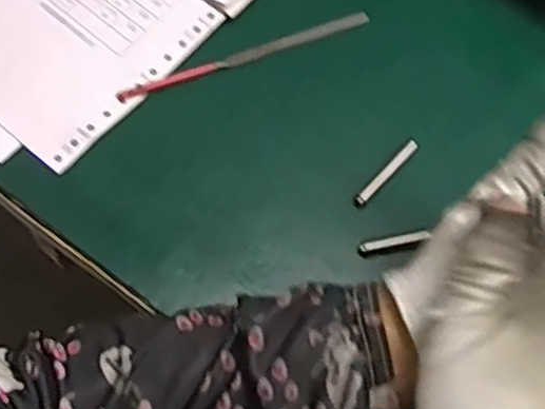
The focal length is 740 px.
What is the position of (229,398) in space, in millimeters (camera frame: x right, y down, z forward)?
(-18, 79, 299)

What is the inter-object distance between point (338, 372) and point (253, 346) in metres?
0.036

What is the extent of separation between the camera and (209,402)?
0.301 metres

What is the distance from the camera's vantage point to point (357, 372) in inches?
11.56

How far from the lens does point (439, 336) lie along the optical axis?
10.46 inches

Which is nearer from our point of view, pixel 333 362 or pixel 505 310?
pixel 505 310

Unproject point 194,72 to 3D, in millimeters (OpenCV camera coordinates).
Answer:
(-45, -77, 429)

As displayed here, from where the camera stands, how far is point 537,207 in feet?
0.962

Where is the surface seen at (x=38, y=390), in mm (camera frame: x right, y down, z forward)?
(-97, 77, 301)

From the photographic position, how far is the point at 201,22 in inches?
17.31

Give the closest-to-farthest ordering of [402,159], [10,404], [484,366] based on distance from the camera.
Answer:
[484,366] → [10,404] → [402,159]

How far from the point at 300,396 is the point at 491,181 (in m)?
0.114

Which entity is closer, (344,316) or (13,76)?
(344,316)

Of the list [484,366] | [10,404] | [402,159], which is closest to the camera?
[484,366]

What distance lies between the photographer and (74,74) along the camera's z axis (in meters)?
0.419

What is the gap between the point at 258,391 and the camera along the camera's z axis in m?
0.292

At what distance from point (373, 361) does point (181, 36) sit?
23.2 centimetres

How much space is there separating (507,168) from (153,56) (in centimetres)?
22.1

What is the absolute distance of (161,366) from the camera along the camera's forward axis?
0.304 m

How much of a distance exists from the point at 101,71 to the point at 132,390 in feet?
0.657

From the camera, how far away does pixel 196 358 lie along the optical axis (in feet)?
1.007

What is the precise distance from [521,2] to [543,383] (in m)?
0.302

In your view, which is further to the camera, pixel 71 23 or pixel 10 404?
pixel 71 23
